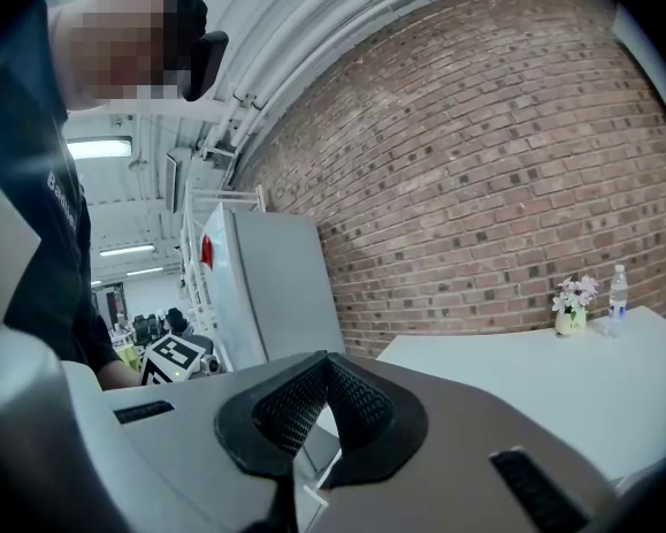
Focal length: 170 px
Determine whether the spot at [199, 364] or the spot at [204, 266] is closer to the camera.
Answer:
In the comparison between the spot at [199, 364] and the spot at [204, 266], the closer to the camera is the spot at [199, 364].
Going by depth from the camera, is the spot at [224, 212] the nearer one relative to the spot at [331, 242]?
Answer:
yes
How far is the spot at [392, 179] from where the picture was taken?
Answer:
The photo places the spot at [392, 179] at a depth of 75.4 cm.
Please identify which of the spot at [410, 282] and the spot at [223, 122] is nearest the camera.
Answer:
Between the spot at [410, 282] and the spot at [223, 122], the one that comes first in depth is the spot at [410, 282].
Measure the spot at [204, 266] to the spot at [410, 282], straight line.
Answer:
The spot at [204, 266] and the spot at [410, 282] sit about 110.4 cm from each other.
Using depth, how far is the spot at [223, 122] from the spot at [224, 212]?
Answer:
Taking depth into account, the spot at [223, 122] and the spot at [224, 212] are 118.1 cm apart.
